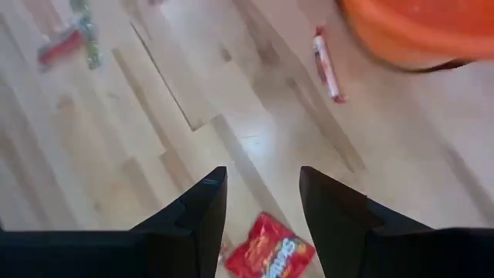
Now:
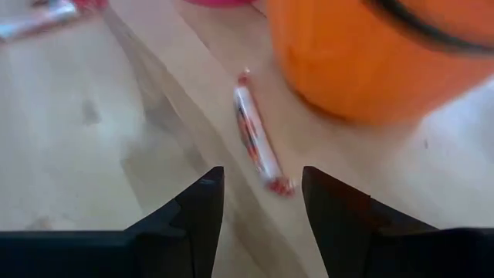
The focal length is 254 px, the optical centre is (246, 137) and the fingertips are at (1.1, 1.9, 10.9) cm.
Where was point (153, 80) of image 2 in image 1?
[259, 29]
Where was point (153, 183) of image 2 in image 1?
[270, 97]
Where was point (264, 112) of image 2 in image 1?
[332, 54]
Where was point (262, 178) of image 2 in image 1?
[329, 95]
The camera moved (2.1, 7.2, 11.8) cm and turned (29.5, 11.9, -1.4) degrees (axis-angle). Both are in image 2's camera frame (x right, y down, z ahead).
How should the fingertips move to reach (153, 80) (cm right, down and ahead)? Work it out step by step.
Match in image 1: (259, 29)
Lens distortion: small
With the camera's turn undone = (259, 29) rotated by (-29.5, -11.9, 1.4) degrees = (207, 166)
Shift in y = 166 - 80 = 86 px
Pixels from centre = 166 - 137 = 29 px
Depth = (focal length * move down - pixels from centre * move ahead) / shift = (254 * 7.2 - 29 * 11.8) / 86 = (1828.8 - 342.2) / 86 = 1486.6 / 86 = 17.3 cm
Right of the camera = (x - centre x) * depth / focal length = (153 - 246) * 17.3 / 254 = -6.3 cm
Down from the camera = (y - centre y) * depth / focal length = (80 - 137) * 17.3 / 254 = -3.9 cm
Offset = (right, down, depth) - fingertips = (-6.3, -3.9, 17.3) - (1.1, 1.9, 10.9) = (-7.4, -5.8, 6.4) cm
Between the fingers? no
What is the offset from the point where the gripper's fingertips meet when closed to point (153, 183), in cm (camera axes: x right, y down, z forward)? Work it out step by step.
Match in image 1: (270, 97)
Lens distortion: small
With the camera's turn undone = (270, 97) rotated by (-29.5, -11.9, 1.4) degrees = (215, 233)
Shift in x = 215 - 153 = 62 px
Pixels from centre = 215 - 246 = -31 px
Depth = (focal length * move right - pixels from centre * move ahead) / shift = (254 * 2.1 - (-31) * 11.8) / 62 = (533.4 - (-365.8)) / 62 = 899.2 / 62 = 14.5 cm
Right of the camera = (x - centre x) * depth / focal length = (153 - 246) * 14.5 / 254 = -5.3 cm
Down from the camera = (y - centre y) * depth / focal length = (183 - 137) * 14.5 / 254 = 2.6 cm
Offset = (right, down, depth) - fingertips = (-5.3, 2.6, 14.5) - (1.1, 1.9, 10.9) = (-6.4, 0.7, 3.6) cm
Between the fingers? no
